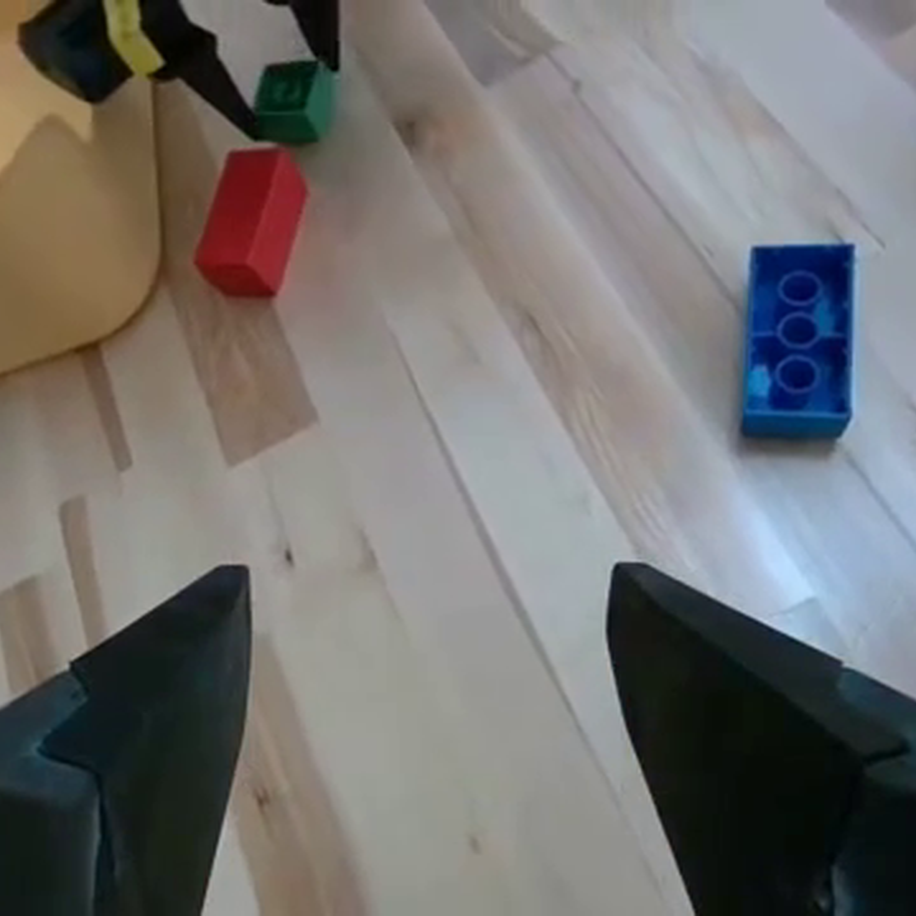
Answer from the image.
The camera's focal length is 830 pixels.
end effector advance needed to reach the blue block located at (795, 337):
0.184 meters
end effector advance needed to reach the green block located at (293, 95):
0.332 meters
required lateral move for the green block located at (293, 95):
Left
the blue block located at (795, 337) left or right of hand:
Right
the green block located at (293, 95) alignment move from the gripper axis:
0.036 meters to the left, 0.082 meters up
